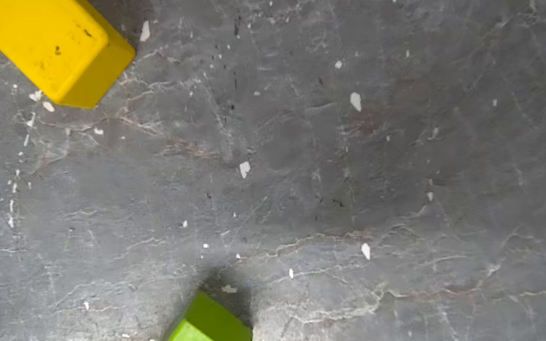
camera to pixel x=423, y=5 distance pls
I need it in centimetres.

16.7 cm

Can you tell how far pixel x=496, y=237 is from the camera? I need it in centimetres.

17.2 cm

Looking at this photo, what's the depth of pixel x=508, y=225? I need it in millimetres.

171 mm

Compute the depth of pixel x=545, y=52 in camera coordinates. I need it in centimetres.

16.6 cm

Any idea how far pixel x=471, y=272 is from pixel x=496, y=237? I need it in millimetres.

17 mm

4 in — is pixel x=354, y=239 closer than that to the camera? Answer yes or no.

no

